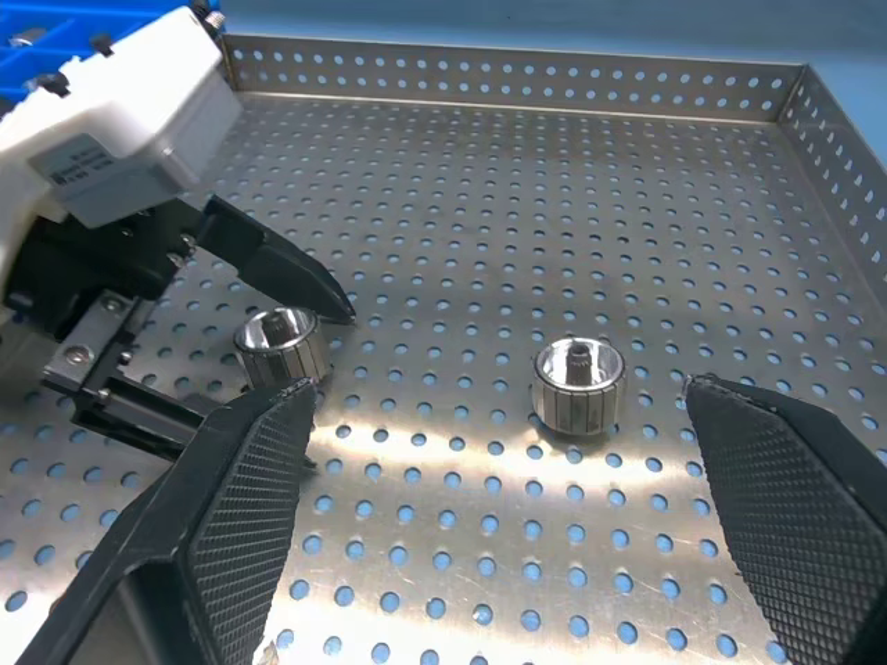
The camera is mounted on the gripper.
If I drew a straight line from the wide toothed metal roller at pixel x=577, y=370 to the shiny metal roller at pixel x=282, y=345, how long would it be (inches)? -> 4.7
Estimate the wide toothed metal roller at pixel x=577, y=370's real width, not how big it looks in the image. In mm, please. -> 36
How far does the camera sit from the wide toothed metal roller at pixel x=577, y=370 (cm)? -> 21.6
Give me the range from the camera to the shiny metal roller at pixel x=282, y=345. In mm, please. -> 226
